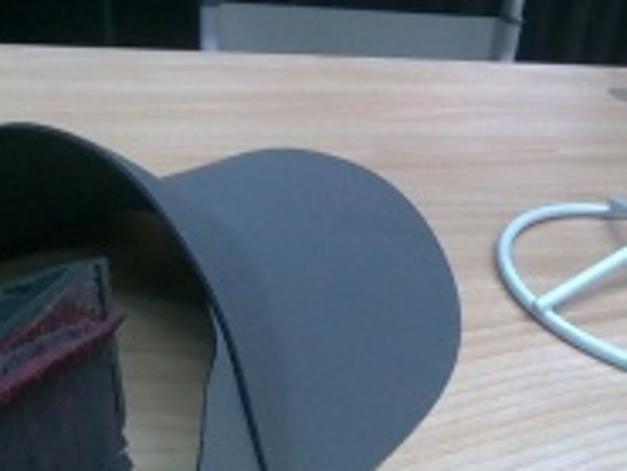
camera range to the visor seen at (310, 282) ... 21.8 cm
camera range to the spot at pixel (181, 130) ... 39.5 cm
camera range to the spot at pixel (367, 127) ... 42.7 cm
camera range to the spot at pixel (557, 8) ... 236.3 cm
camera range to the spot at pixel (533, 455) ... 19.7 cm
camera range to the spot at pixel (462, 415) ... 21.1 cm
